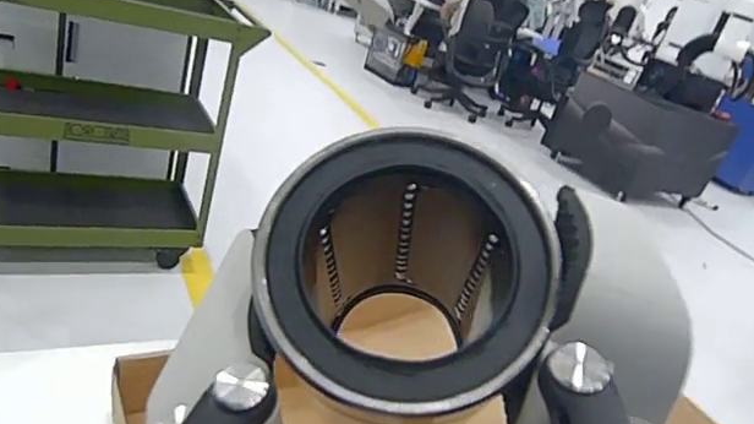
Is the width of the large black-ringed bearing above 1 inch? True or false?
True.
